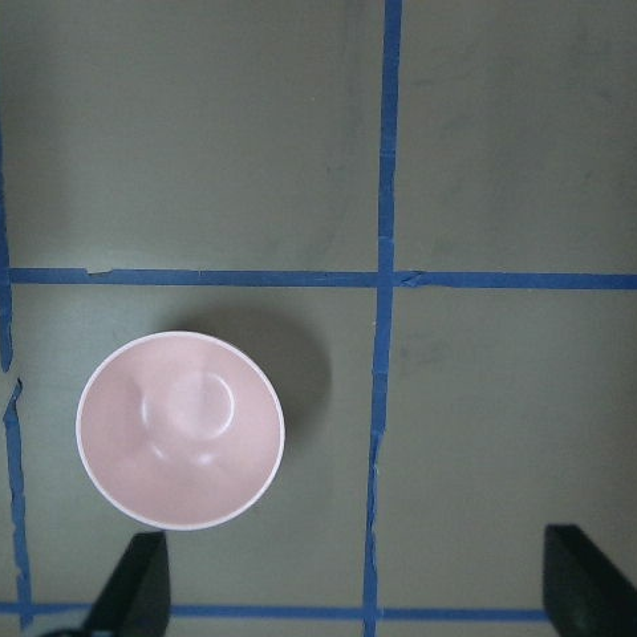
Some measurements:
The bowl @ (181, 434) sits 0.26 meters from the gripper's fingertips.
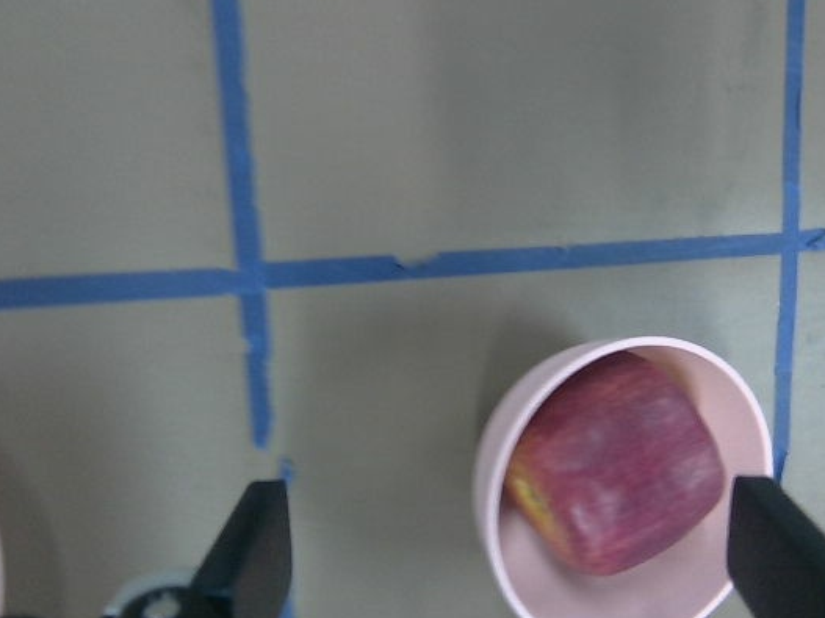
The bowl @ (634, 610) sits 0.16 meters from the gripper's fingertips.
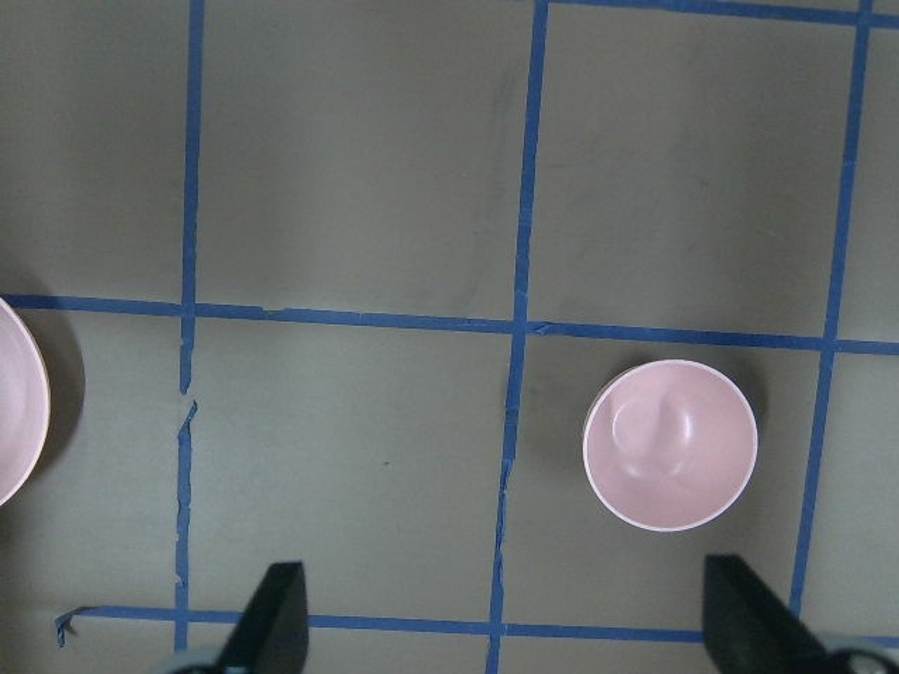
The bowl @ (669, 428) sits 0.37 meters from the gripper's fingertips.
